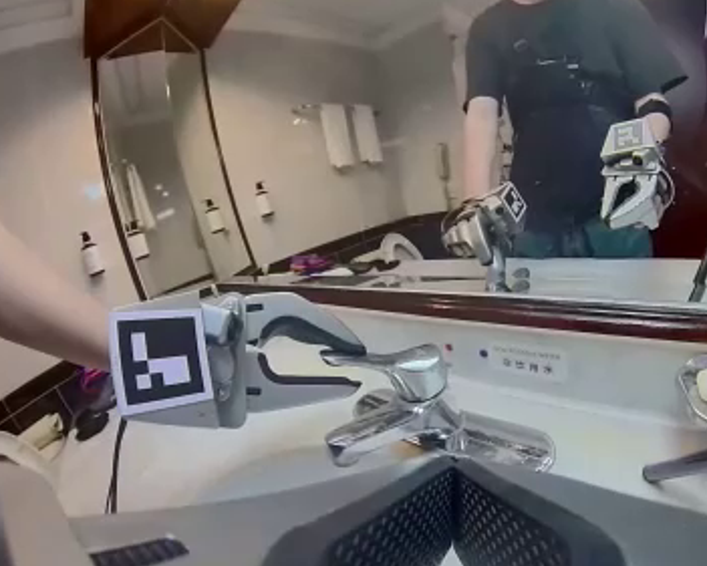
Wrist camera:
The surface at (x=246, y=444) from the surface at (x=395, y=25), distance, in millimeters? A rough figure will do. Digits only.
2291
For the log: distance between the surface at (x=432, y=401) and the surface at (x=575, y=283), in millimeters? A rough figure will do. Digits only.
525
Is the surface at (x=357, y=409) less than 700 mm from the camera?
yes
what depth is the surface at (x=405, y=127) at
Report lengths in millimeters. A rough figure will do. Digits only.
1910
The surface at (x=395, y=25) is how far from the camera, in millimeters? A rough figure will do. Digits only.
1675
